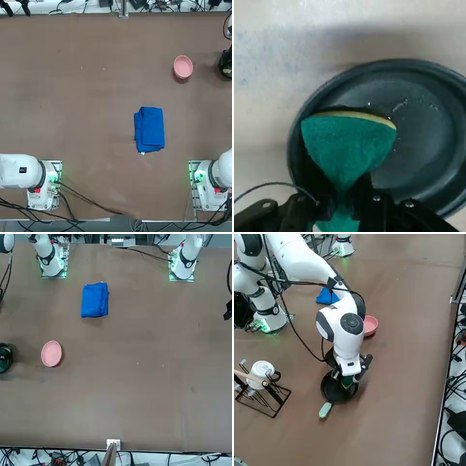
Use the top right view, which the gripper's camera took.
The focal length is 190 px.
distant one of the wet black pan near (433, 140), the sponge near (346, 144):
the wet black pan
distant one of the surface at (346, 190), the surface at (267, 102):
the surface at (267, 102)
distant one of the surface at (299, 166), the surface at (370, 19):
the surface at (299, 166)
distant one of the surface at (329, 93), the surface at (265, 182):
the surface at (265, 182)
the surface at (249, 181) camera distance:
197 millimetres
